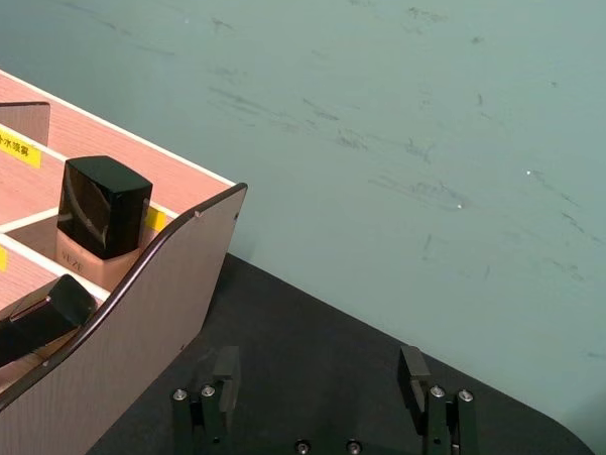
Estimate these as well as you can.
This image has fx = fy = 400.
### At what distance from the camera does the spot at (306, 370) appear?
330 millimeters

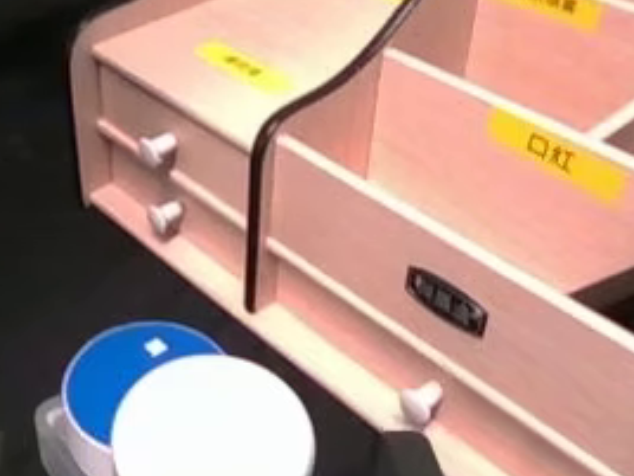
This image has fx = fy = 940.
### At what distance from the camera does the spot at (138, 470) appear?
159 millimeters

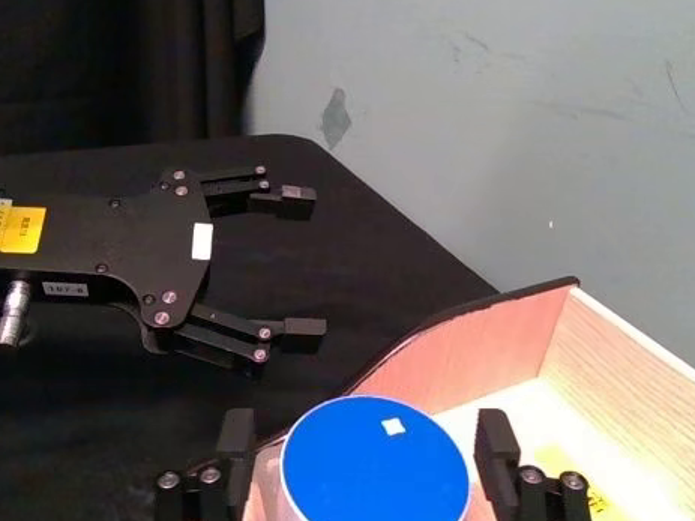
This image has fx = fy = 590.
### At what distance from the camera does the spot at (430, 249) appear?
559 millimeters

